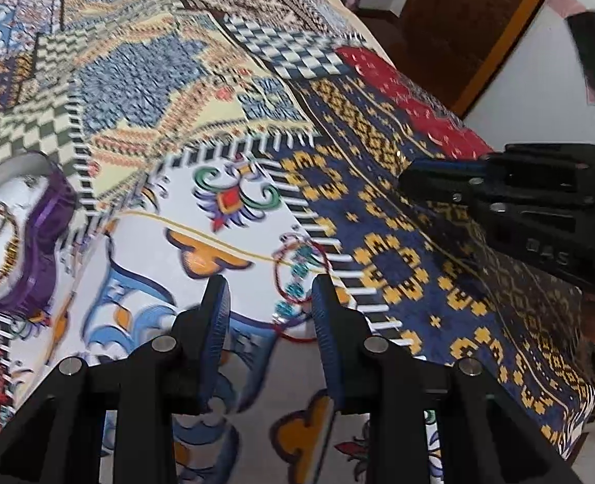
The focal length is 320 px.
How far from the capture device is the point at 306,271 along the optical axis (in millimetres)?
148

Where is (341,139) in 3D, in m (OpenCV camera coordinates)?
(0.033, -0.074, 0.223)

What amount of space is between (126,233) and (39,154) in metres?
0.086

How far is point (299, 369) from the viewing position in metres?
0.124

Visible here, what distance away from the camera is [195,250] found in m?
0.142

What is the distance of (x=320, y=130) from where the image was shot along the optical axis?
0.722 feet

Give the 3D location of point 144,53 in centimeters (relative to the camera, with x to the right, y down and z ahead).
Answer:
(-14.0, -17.2, 23.0)

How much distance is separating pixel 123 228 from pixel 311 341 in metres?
0.106

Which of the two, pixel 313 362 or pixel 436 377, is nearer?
pixel 436 377

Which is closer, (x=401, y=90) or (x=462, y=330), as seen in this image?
(x=462, y=330)

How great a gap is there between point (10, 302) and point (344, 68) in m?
0.333

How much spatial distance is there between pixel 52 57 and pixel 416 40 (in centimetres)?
196.0

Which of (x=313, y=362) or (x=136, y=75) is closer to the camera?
(x=313, y=362)

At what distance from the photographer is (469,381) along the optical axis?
2.62 inches

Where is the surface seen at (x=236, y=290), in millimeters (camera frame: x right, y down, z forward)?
(-27, 22, 138)

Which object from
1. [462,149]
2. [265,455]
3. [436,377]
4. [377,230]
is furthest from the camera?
[462,149]

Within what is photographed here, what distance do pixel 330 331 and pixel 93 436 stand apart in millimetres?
73

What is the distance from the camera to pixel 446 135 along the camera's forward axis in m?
0.255

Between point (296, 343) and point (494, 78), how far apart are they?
1232 mm

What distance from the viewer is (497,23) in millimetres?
1051

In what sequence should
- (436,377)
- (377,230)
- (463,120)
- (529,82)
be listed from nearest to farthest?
(436,377) → (377,230) → (529,82) → (463,120)

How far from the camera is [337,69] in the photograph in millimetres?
278

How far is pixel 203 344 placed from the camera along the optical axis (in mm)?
82
